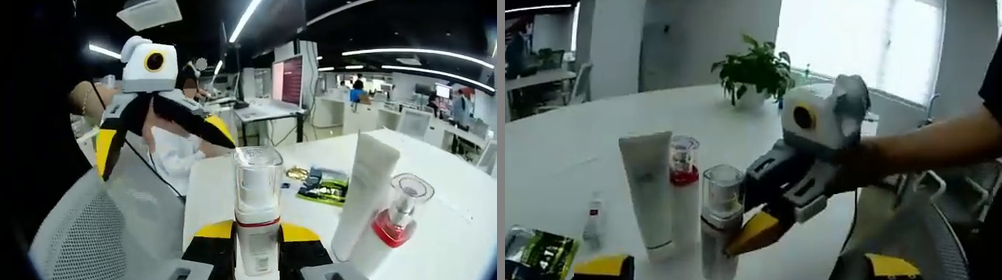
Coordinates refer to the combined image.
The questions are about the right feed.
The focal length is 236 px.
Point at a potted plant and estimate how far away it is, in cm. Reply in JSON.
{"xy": [756, 72], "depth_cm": 99.3}
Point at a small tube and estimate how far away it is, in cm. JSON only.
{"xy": [593, 214], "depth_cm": 30.6}
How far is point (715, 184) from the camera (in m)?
0.165
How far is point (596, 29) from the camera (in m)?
2.061
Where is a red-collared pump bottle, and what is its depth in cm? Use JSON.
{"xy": [682, 176], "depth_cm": 27.3}
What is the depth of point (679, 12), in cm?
287.7
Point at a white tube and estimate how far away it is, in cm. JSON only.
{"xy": [647, 195], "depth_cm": 24.4}
